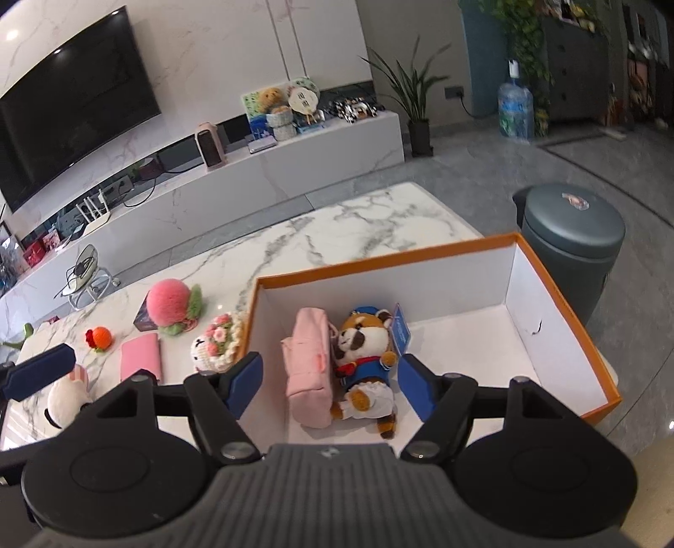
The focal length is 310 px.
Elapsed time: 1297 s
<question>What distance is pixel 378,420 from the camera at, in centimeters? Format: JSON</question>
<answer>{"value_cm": 28.4}</answer>
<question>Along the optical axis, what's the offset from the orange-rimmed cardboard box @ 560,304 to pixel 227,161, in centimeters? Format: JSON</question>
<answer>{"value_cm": 119.3}</answer>
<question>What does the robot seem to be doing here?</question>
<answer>It seems to be moving small items such as soft toys between the table and an open box.</answer>
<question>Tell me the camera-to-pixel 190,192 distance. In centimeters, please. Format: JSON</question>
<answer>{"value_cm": 137.3}</answer>
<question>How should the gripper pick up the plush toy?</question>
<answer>Gently, around its soft body.</answer>
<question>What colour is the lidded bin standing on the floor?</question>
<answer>The bin is dark grey.</answer>
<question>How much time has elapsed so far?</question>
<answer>1297 seconds</answer>
